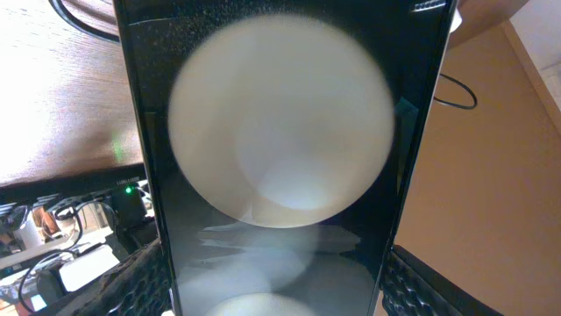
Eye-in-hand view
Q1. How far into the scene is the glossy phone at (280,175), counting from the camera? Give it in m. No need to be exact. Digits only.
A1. 0.08

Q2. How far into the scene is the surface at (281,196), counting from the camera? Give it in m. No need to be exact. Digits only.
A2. 0.08

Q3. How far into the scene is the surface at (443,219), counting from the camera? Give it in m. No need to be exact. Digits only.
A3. 0.76

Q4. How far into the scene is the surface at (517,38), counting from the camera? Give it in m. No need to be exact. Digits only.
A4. 0.67

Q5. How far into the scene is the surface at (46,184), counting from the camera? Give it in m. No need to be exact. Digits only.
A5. 0.37

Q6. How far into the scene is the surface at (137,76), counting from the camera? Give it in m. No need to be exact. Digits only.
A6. 0.07

